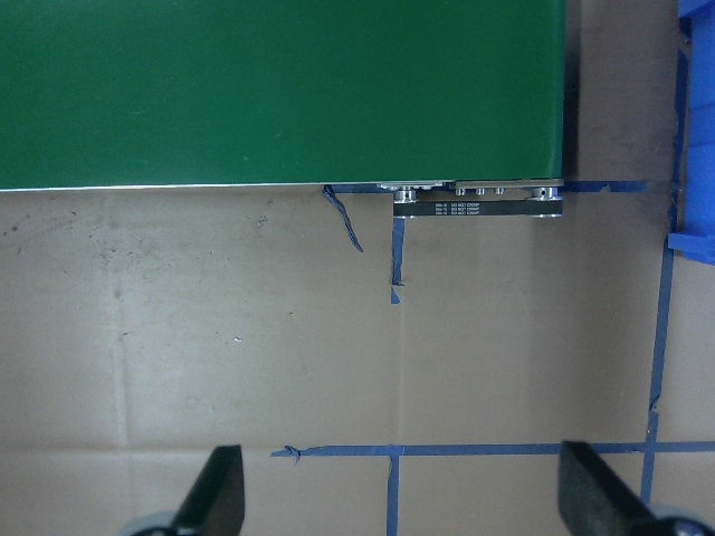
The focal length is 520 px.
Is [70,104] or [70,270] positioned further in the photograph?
[70,270]

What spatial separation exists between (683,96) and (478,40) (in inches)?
8.03

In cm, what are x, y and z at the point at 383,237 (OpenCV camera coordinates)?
(2.1, -2.7, 45.1)

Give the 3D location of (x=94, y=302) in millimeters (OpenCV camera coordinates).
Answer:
(-232, 30, 455)

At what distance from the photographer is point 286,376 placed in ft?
1.531

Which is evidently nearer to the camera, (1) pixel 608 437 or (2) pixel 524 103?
(2) pixel 524 103

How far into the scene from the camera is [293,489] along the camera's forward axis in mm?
481

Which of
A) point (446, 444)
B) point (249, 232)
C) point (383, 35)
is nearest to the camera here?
point (383, 35)

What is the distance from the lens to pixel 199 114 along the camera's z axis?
367 millimetres

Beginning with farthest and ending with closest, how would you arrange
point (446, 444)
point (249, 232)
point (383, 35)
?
1. point (446, 444)
2. point (249, 232)
3. point (383, 35)

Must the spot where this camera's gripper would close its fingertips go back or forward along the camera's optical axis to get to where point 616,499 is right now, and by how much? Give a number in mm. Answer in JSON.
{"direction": "back", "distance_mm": 47}

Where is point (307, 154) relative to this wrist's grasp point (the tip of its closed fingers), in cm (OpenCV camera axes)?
(-4.9, -13.9, 21.1)

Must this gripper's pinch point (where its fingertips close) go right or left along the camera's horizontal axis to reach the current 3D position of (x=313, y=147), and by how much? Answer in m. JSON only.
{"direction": "left", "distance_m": 0.045}

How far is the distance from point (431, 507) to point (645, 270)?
29.0cm

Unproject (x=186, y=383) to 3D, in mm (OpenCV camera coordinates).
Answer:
(-156, 104, 466)

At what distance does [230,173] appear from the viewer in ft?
1.218

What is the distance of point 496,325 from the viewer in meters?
0.463

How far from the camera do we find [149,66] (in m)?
0.363

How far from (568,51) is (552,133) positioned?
107 mm

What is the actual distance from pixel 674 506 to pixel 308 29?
1.740 feet

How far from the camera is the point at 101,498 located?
0.480m

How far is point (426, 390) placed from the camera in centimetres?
47.0

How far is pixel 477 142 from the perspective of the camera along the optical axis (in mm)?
372

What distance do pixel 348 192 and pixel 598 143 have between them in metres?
0.217

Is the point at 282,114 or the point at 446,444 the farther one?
the point at 446,444

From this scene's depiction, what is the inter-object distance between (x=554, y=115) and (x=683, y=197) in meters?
0.167

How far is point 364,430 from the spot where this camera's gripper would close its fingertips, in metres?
0.327
